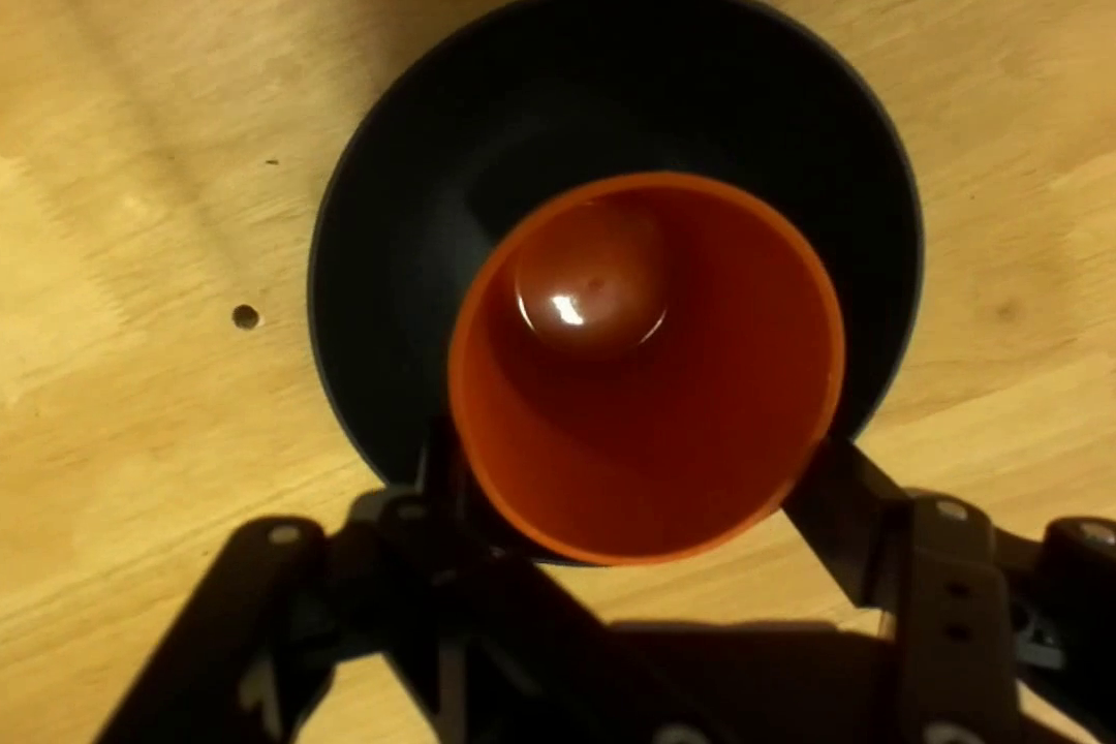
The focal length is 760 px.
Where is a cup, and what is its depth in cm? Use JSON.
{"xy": [654, 413], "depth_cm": 20.1}
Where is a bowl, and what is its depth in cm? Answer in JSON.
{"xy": [406, 238], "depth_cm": 24.2}
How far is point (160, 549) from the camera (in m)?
0.316
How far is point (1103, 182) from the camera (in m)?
0.264
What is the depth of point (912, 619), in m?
0.089
